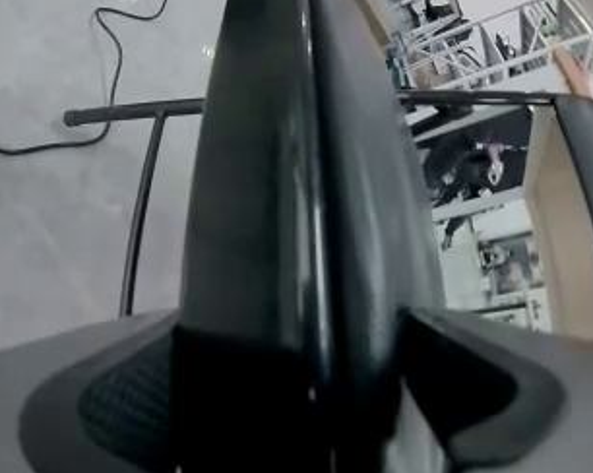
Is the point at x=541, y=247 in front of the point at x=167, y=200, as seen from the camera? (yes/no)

No

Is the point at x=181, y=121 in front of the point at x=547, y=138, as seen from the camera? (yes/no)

Yes

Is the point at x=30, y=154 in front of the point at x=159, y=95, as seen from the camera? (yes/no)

Yes

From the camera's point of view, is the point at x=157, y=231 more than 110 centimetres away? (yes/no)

No

